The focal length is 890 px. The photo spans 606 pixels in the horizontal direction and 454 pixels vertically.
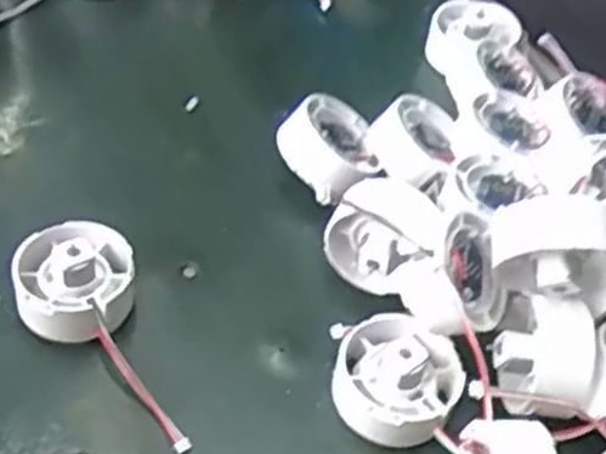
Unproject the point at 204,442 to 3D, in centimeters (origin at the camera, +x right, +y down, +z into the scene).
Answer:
(-4.3, 9.5, 39.1)

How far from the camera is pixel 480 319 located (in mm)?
398

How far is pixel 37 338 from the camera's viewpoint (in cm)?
39.8

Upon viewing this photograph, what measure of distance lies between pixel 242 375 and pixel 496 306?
0.120 metres

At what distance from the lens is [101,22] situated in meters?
0.596

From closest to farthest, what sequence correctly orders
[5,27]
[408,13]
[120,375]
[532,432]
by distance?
[532,432] → [120,375] → [5,27] → [408,13]

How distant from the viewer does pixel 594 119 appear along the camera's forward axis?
0.512 m

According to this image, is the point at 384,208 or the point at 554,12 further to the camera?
the point at 554,12

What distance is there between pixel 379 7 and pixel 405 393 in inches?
13.18

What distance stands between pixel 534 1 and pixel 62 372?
1.253ft

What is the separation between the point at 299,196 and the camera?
504 millimetres

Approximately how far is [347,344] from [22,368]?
0.484 feet

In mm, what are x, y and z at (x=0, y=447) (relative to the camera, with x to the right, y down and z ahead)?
(-126, 92, 364)

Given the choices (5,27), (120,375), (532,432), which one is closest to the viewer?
(532,432)

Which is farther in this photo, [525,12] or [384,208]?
[525,12]

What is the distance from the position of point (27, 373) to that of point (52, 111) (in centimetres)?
17.9

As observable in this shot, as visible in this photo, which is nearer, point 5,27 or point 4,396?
point 4,396

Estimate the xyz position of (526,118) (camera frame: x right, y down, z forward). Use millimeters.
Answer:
(122, -60, 496)

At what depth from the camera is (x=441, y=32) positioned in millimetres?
576

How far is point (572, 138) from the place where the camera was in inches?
19.40

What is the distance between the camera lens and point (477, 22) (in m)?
0.560

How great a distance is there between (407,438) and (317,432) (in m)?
0.040

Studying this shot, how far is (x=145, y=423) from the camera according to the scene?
385mm
